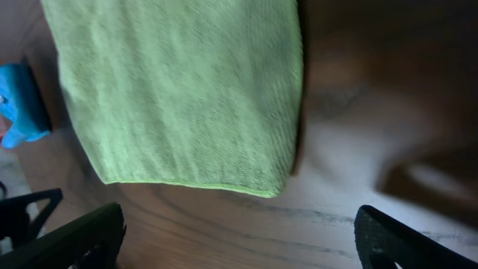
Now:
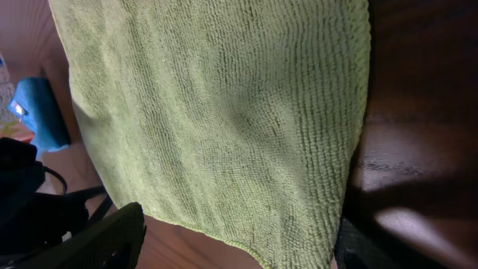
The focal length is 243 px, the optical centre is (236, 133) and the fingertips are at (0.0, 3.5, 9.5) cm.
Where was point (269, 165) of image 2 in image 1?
[234, 104]
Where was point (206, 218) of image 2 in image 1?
[183, 169]
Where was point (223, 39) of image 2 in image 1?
[199, 9]
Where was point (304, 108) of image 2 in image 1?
[256, 50]
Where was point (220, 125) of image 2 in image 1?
[195, 80]
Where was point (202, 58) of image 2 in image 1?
[181, 26]
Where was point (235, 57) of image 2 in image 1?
[208, 22]
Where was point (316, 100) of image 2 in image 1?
[264, 42]
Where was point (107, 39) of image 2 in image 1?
[97, 19]
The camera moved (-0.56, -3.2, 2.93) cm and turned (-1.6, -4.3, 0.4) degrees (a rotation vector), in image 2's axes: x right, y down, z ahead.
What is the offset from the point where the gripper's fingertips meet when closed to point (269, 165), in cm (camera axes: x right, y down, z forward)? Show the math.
In image 1: (234, 104)
Lens distortion: small
With the camera's turn undone = (234, 104) rotated by (1.6, 4.3, -0.4) degrees = (252, 97)
Parallax in y = 97 - 165 = -68 px
Pixels from centre = 97 - 133 = -36 px
Depth = (focal length * move down - pixels from centre * move ahead) / parallax = (243 * (-3.2) - (-36) * 2.93) / (-68) = (-777.6 - (-105.48)) / (-68) = -672.12 / (-68) = 9.9 cm
Right of the camera = (x - centre x) * depth / focal length = (269 - 236) * 9.9 / 243 = 1.3 cm
Down from the camera = (y - centre y) * depth / focal length = (165 - 133) * 9.9 / 243 = 1.3 cm
From the fingertips = (right, down, depth) - fingertips = (1.3, 1.3, 9.9) - (0.0, 3.5, 9.5) = (1.3, -2.2, 0.4) cm
Between the fingers? no
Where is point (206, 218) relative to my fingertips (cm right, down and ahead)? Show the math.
In image 1: (183, 169)
Lens distortion: small
With the camera's turn undone = (183, 169) rotated by (1.6, 4.3, -0.4) degrees = (202, 162)
Parallax in y = 162 - 218 = -56 px
Pixels from centre = 162 - 133 = 29 px
Depth = (focal length * move down - pixels from centre * move ahead) / parallax = (243 * (-3.2) - 29 * 2.93) / (-56) = (-777.6 - 84.97) / (-56) = -862.57 / (-56) = 15.4 cm
Right of the camera = (x - centre x) * depth / focal length = (206 - 236) * 15.4 / 243 = -1.9 cm
Down from the camera = (y - centre y) * depth / focal length = (218 - 133) * 15.4 / 243 = 5.4 cm
From the fingertips = (right, down, depth) - fingertips = (-1.9, 5.4, 15.4) - (0.0, 3.5, 9.5) = (-1.9, 1.9, 5.9) cm
Between the fingers? no
